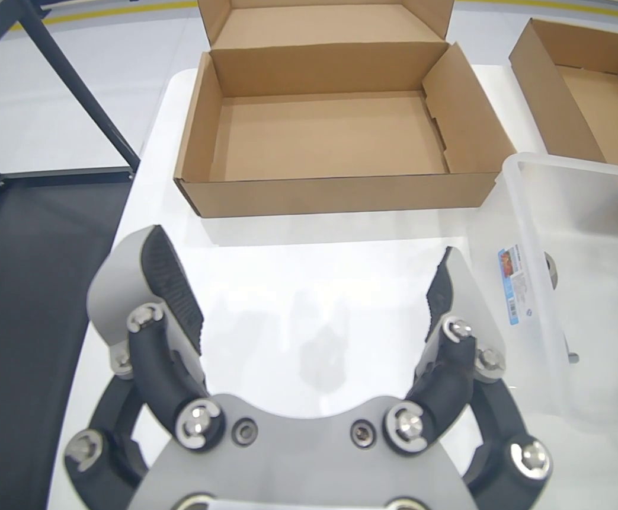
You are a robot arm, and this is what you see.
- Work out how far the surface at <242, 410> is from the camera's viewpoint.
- Maybe 2.6 inches.
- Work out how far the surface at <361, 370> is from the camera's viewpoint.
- Maybe 9.9 inches.
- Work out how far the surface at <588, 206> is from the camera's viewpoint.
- Maybe 10.7 inches.
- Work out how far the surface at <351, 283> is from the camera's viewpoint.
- Maybe 11.1 inches.
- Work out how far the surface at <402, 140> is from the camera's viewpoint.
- Maybe 14.1 inches.
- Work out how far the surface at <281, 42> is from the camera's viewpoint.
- Maybe 13.5 inches.
